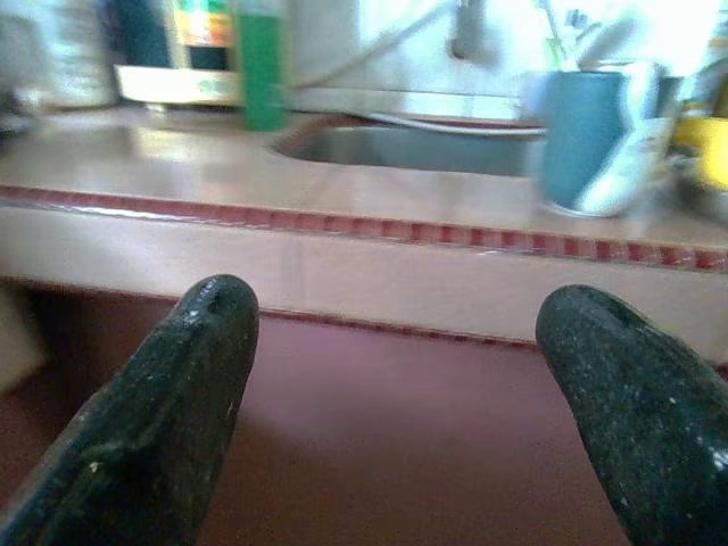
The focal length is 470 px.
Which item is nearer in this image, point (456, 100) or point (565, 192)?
point (565, 192)

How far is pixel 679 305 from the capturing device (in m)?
0.28

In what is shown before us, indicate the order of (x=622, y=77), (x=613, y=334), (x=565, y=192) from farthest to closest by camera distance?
(x=565, y=192)
(x=622, y=77)
(x=613, y=334)

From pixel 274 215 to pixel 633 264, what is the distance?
0.764 ft

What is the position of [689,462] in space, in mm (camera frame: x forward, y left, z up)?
(60, -42, -25)

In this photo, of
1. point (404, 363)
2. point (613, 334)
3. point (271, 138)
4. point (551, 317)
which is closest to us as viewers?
point (613, 334)

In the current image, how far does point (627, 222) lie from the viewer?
1.054 ft

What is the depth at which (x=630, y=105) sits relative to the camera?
11.14 inches

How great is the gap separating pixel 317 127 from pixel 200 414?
64.7 cm

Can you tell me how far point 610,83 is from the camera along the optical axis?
11.12 inches

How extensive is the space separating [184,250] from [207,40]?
1.431 ft

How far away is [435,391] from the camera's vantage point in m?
0.42

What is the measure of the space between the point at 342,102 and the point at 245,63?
274 mm

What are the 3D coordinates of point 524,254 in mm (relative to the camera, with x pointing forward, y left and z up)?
(287, -97, 10)

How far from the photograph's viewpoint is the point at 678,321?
291 mm

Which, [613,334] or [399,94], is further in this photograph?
[399,94]

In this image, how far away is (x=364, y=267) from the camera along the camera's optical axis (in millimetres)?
306

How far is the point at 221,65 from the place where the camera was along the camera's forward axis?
637 millimetres

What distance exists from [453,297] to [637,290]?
0.11m

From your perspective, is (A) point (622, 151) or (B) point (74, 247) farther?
(B) point (74, 247)

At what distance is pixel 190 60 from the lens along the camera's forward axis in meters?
0.64

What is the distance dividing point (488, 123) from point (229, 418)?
2.396 ft

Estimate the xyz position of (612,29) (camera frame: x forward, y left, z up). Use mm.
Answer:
(707, -377, 373)
